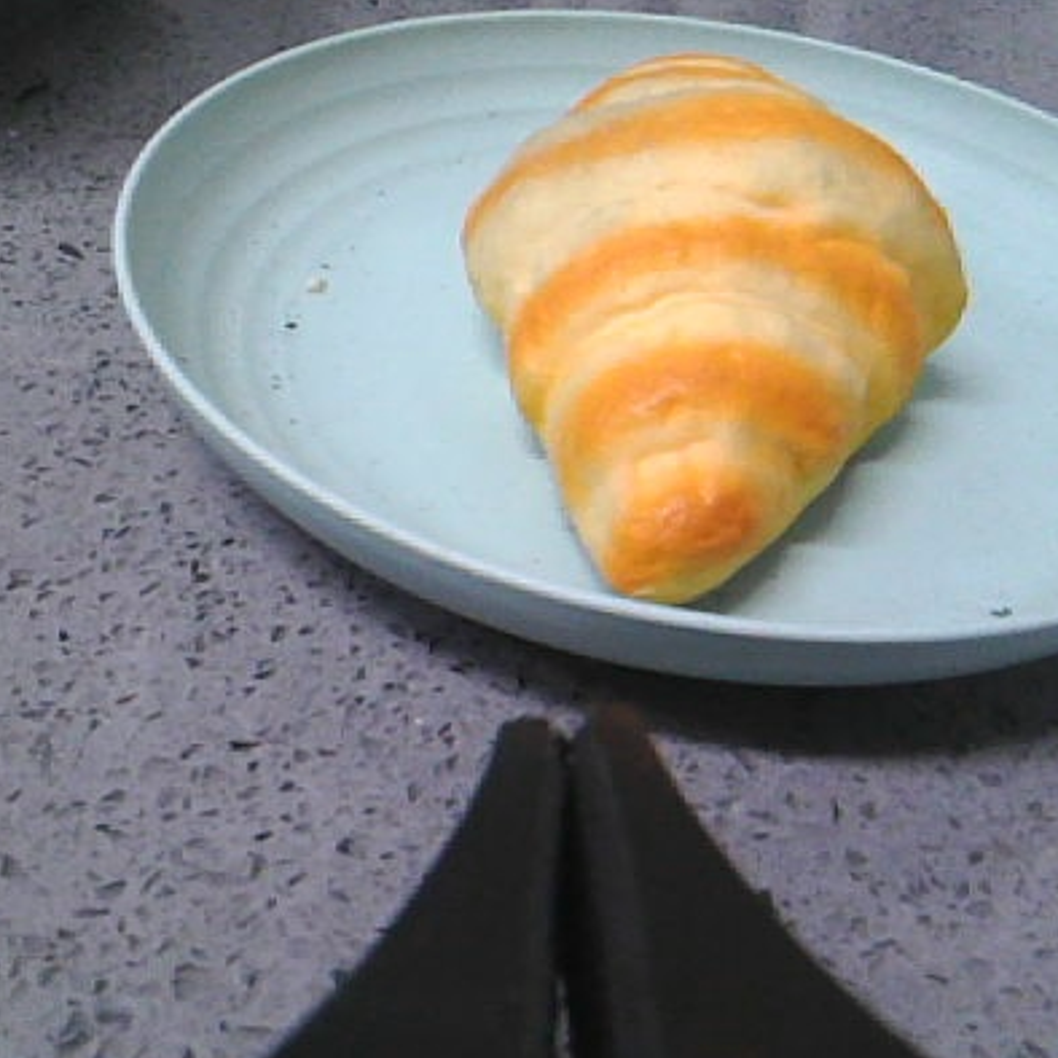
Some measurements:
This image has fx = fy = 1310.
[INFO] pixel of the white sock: No white sock in this image.
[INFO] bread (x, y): (718, 299)
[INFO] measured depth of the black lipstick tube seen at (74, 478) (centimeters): Not in the image.
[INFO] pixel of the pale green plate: (331, 355)
